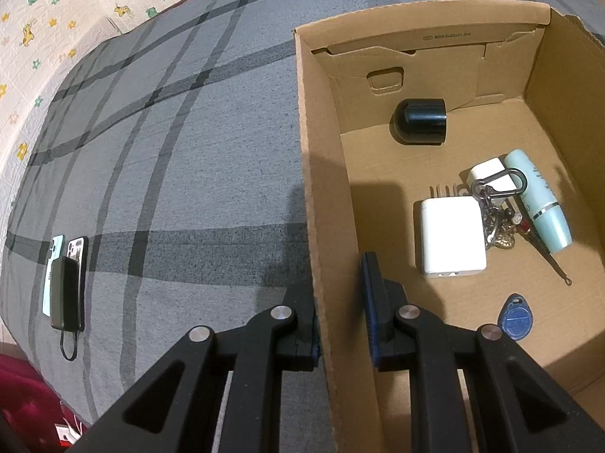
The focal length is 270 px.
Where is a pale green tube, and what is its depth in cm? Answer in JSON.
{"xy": [539, 200], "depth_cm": 15.6}
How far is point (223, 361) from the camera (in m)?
0.063
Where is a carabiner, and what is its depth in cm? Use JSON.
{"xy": [523, 182], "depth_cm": 16.3}
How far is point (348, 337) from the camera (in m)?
0.089
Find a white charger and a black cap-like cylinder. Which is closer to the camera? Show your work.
White charger: at (452, 235), depth ≈ 15.9 cm
Black cap-like cylinder: at (420, 121), depth ≈ 19.8 cm
Compare the depths: 15.9 < 19.8
Closer: white charger
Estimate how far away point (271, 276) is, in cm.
19.8
